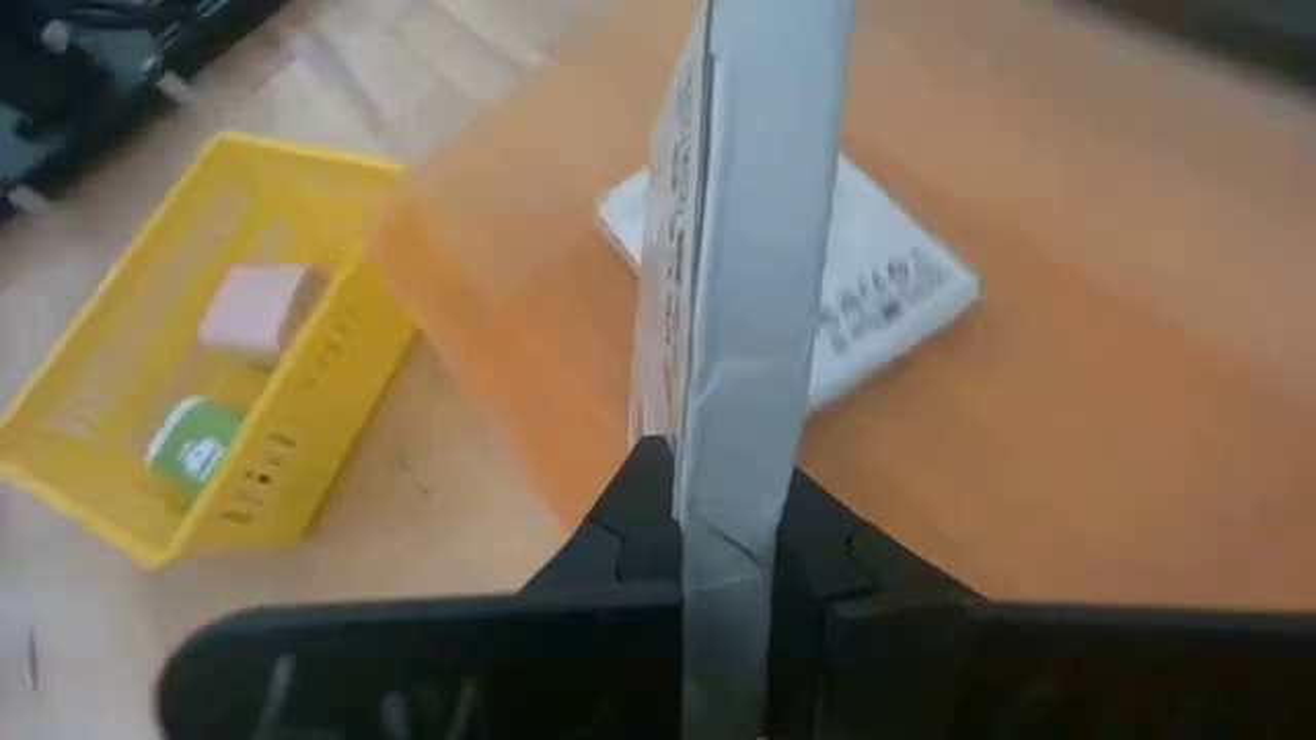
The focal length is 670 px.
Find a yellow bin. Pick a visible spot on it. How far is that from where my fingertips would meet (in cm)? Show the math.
Where the fingertips would meet: pixel (719, 482), depth: about 10.9 cm
Yellow bin: pixel (272, 202), depth: about 30.0 cm
Forward = object depth - fingertip depth = 30.0 - 10.9 = 19.1 cm
Right of the fingertips: about -18.4 cm
Down from the fingertips: about -9.3 cm
Distance = sqrt(forward^2 + right^2 + down^2) = sqrt(19.1^2 + (-18.4)^2 + (-9.3)^2) = 28.1 cm
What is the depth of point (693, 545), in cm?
7.7
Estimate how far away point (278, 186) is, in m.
0.29
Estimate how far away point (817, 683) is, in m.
0.07
